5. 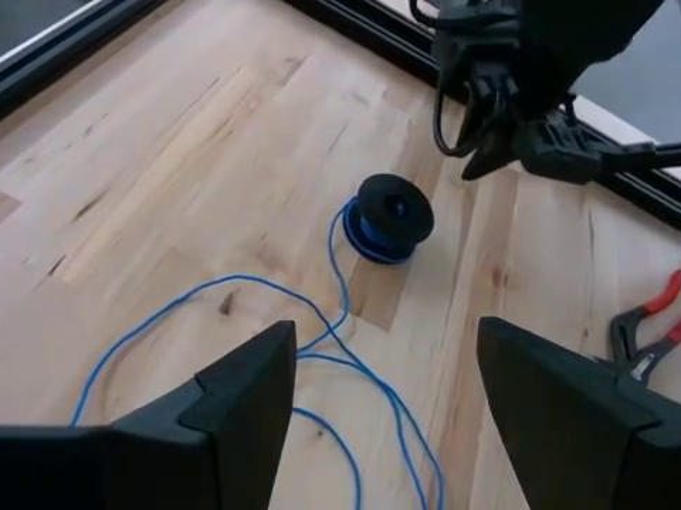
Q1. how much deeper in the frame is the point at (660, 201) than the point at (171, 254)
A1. 0.236 meters.

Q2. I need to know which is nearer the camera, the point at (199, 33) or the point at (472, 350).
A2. The point at (472, 350).

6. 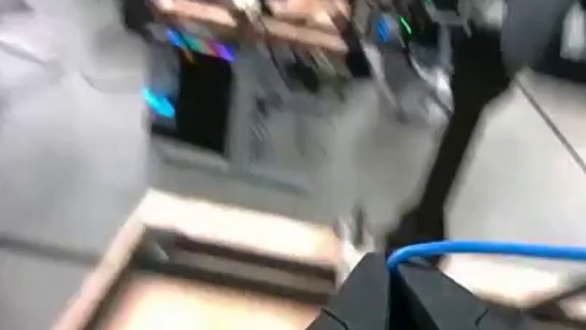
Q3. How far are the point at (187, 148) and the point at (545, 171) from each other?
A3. 2.228 meters.

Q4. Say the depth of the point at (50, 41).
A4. 3.141 meters.

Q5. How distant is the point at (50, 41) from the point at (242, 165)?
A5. 1.696 meters.

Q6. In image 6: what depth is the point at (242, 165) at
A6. 2.320 meters.

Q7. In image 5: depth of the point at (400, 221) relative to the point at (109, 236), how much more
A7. 0.053 meters.

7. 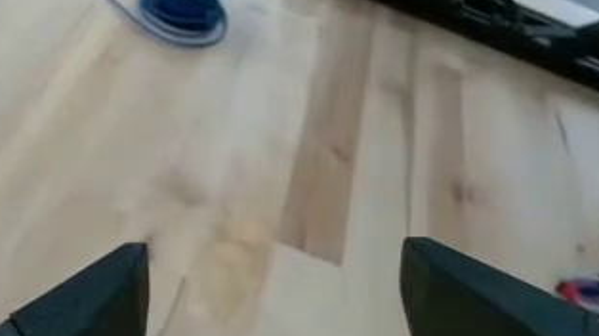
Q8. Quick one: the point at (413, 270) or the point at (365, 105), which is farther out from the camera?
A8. The point at (365, 105).

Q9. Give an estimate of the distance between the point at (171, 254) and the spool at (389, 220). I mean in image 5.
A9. 0.161 meters.

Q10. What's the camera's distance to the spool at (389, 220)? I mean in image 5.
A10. 0.357 meters.

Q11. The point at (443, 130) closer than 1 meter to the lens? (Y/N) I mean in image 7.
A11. Y.

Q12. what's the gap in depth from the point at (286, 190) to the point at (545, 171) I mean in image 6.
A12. 0.707 meters.

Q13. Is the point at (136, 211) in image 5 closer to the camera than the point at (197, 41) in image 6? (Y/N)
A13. Y.

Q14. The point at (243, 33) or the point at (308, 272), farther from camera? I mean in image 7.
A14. The point at (243, 33).

